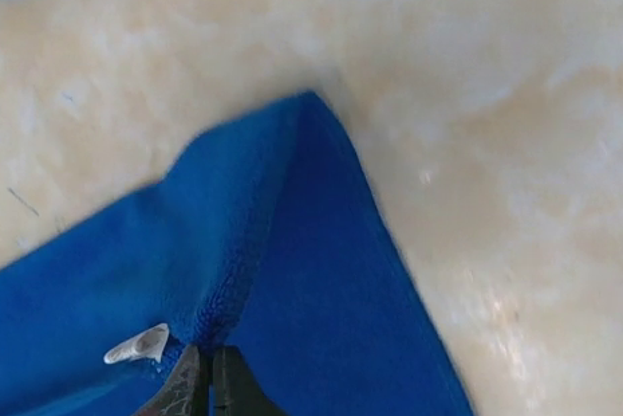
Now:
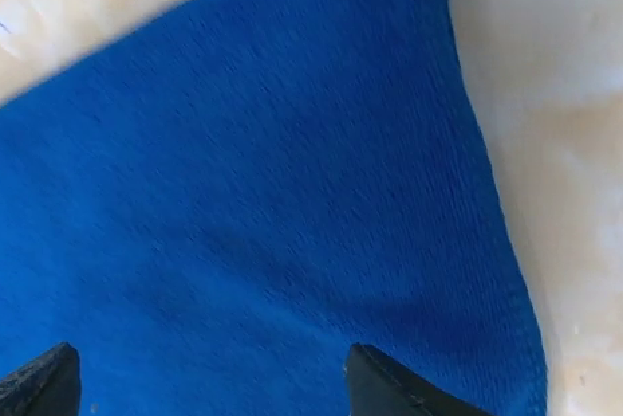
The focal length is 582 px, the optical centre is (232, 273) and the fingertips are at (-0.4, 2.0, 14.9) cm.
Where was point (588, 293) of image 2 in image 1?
[511, 247]
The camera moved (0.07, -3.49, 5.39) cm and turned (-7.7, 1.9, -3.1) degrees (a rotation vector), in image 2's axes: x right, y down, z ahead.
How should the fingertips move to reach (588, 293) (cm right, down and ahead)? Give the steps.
Same point in image 1: (511, 247)
Lens distortion: small
With the camera's turn undone = (511, 247) rotated by (7.7, -1.9, 3.1) degrees = (494, 183)
Disparity in y = 183 - 293 = -110 px
Pixels from centre = 183 - 273 = -90 px
Depth = (focal length × move down - pixels from centre × move ahead) / disparity = (582 × (-3.49) - (-90) × 5.39) / (-110) = (-2031.18 - (-485.1)) / (-110) = -1546.08 / (-110) = 14.1 cm
Right of the camera = (x - centre x) × depth / focal length = (588 - 232) × 14.1 / 582 = 8.6 cm
Down from the camera = (y - centre y) × depth / focal length = (293 - 273) × 14.1 / 582 = 0.5 cm
From the fingertips = (right, down, depth) - fingertips = (8.6, 0.5, 14.1) - (-0.4, 2.0, 14.9) = (9.0, -1.5, -0.8) cm
Would closing now pinch that exact spot? no
